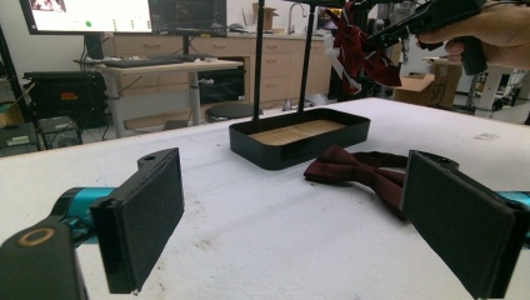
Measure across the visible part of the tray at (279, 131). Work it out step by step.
Physical span ≈ 19.8 cm
Edge pixels: (232, 151), (369, 126)
Span in the image = √((369 − 232)² + (151 − 126)²) = 139 px
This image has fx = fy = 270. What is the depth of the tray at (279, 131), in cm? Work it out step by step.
Depth = focal length × physical span / span in the image = 270 × 19.8 / 139 = 38.5 cm
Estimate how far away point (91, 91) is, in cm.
232.5
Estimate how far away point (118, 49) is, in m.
2.149
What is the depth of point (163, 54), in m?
2.349
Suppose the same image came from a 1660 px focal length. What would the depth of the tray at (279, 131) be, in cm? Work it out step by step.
Depth = focal length × physical span / span in the image = 1660 × 19.8 / 139 = 236.5 cm
